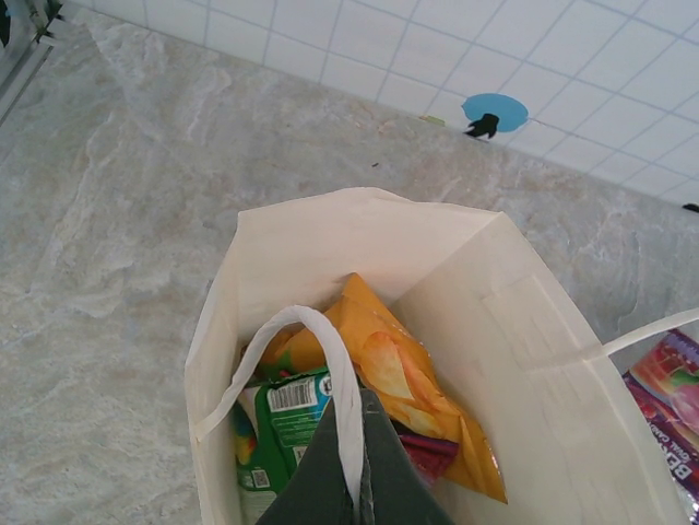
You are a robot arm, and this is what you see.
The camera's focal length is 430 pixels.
### Quick sanity check: the point at (383, 127) more than 79 centimeters out from the camera? True or false?
False

### Say the depth of the point at (141, 469).
Estimated at 33.4 centimeters.

### Less than 10 centimeters between the lens and the point at (350, 203)? True or false?
False

### depth of the point at (535, 353)
I'd estimate 18.9 centimeters.

### Between the point at (636, 228) and the point at (584, 434), which is further from where the shot was taken?
The point at (636, 228) is more distant.

### I want to know how far the point at (513, 328) is from the camera.
19.7 centimeters.

